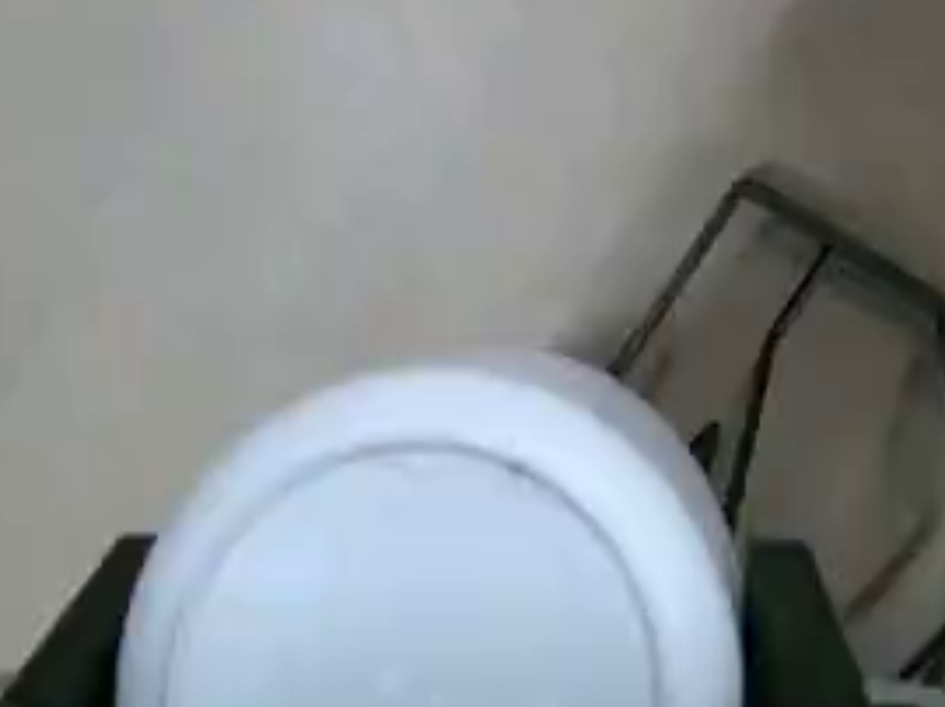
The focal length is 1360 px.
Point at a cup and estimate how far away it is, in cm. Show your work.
Pixel: (432, 656)
Opposite edges: (120, 663), (740, 663)
Apparent size = 740 - 120 = 620 px
Physical size ~ 5.6 cm
Depth = focal length * physical size / apparent size = 1360 * 5.6 / 620 = 12.3 cm
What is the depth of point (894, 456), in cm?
33.9
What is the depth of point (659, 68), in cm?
32.9
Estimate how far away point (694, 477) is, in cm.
14.3
